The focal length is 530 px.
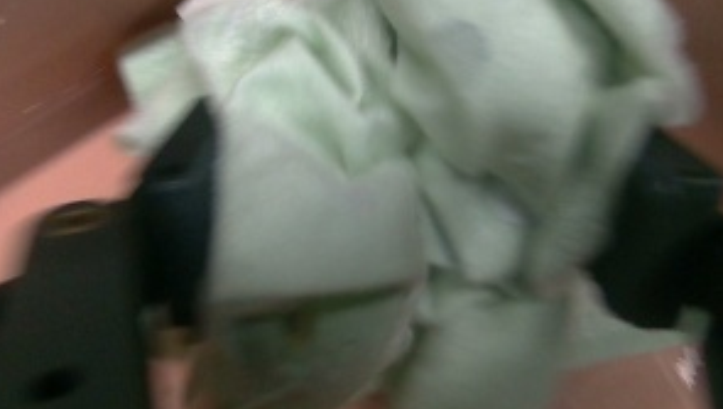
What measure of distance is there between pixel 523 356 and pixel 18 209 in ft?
0.35

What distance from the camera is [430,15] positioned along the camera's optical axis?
0.284 ft

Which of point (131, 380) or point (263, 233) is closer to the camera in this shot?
point (131, 380)

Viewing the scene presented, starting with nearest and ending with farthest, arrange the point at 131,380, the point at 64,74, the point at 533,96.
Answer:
the point at 131,380 < the point at 533,96 < the point at 64,74

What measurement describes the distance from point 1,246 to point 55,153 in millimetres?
23

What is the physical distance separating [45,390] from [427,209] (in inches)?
2.42

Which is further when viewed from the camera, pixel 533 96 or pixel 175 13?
pixel 175 13

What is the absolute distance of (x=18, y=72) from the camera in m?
0.10

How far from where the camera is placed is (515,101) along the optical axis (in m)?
0.08

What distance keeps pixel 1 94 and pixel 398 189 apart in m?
0.08

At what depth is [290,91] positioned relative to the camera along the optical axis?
0.300 ft

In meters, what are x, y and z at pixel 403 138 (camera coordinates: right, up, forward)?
(0.007, 0.012, 0.094)

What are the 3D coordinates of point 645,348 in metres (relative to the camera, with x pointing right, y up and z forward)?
(0.060, -0.031, 0.113)

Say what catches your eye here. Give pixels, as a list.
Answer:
- crumpled pale-green cloth [427, 128]

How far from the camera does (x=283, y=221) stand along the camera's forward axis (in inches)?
3.36

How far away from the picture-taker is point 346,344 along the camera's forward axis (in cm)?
9.1

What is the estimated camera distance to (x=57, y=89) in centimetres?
11.1

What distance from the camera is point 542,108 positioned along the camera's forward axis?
0.08m
